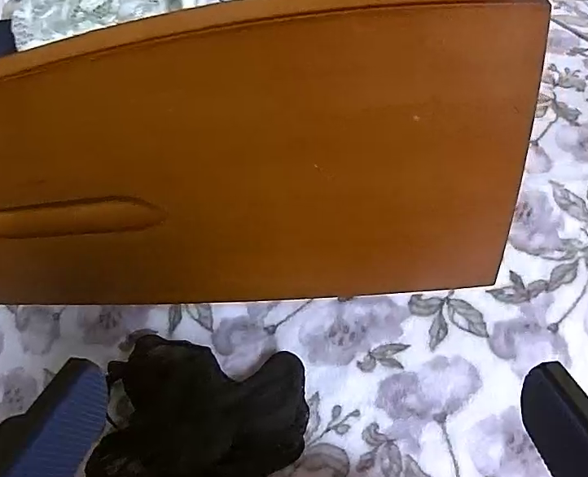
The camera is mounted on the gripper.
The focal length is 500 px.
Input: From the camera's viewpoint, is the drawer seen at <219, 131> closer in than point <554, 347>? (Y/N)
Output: Y
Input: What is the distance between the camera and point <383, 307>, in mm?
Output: About 366 mm.
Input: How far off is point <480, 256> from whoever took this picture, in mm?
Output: The depth is 208 mm.
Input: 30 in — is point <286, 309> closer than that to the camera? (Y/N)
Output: Y
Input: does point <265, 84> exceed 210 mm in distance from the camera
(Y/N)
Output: N
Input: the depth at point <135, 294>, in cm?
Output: It's 24.9 cm away.
